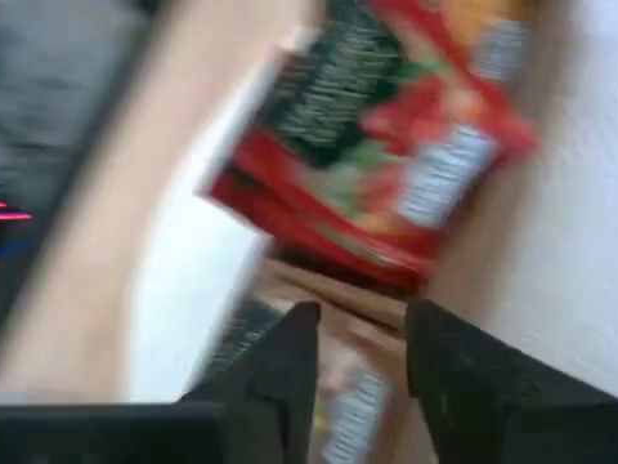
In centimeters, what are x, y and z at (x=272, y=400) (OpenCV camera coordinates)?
(-0.5, 2.4, 5.9)

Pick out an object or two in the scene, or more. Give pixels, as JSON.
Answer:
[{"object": "beige sachet", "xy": [341, 395]}]

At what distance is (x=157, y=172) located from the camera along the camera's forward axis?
1.139ft

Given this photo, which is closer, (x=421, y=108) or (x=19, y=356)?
(x=421, y=108)

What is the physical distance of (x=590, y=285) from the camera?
0.146 m

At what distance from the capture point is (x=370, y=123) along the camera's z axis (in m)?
0.147

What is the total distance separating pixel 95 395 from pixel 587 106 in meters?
0.310

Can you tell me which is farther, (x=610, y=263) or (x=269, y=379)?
(x=610, y=263)

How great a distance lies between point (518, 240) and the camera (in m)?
0.166

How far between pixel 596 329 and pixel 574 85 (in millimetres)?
111

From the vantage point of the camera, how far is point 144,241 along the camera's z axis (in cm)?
30.9

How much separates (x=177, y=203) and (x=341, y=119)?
0.194 metres

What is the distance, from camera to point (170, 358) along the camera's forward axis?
0.237 meters

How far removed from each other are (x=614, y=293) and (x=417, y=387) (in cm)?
9.5

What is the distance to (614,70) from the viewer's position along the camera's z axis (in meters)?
0.177

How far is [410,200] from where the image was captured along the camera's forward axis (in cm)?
15.3

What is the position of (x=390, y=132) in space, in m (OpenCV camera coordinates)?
(0.029, -0.035, 0.148)
